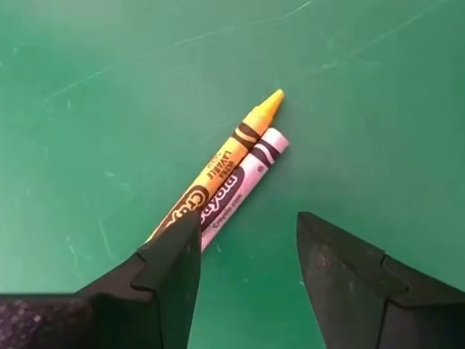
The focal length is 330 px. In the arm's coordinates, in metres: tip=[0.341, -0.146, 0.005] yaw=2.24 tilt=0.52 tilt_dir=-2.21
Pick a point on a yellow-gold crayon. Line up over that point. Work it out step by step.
Yellow-gold crayon: pixel (227, 165)
Spot straight below the gripper: (252, 225)
Error right in the picture ≈ -0.008 m
Error up in the picture ≈ 0.020 m
Picture right, in the arm's axes = (cos(yaw), sin(yaw)) = (cos(2.24), sin(2.24)) = (-0.620, 0.784)
Picture up, in the arm's axes = (-sin(yaw), cos(yaw)) = (-0.784, -0.620)
Move = error right × picture right + error up × picture up = -0.008 × (-0.620, 0.784) + 0.020 × (-0.784, -0.620) = (-0.011, -0.019) m
Goal = tip + move = (0.341, -0.146) + (-0.011, -0.019) = (0.330, -0.165) m
Distance to move = √((-0.011)² + (-0.019)²) = 0.022 m
Lined up before moving (within 0.02 m)? 0.022 ≥ 0.02, so no
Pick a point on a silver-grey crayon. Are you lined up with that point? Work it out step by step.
Silver-grey crayon: pixel (242, 186)
Spot straight below the gripper: (252, 225)
Error right in the picture ≈ -0.003 m
Error up in the picture ≈ 0.014 m
Picture right, in the arm's axes = (cos(yaw), sin(yaw)) = (cos(2.24), sin(2.24)) = (-0.620, 0.784)
Picture up, in the arm's axes = (-sin(yaw), cos(yaw)) = (-0.784, -0.620)
Move = error right × picture right + error up × picture up = -0.003 × (-0.620, 0.784) + 0.014 × (-0.784, -0.620) = (-0.009, -0.011) m
Goal = tip + move = (0.341, -0.146) + (-0.009, -0.011) = (0.332, -0.157) m
Distance to move = √((-0.009)² + (-0.011)²) = 0.014 m
Lined up (within 0.02 m)? 0.014 < 0.02, so yes
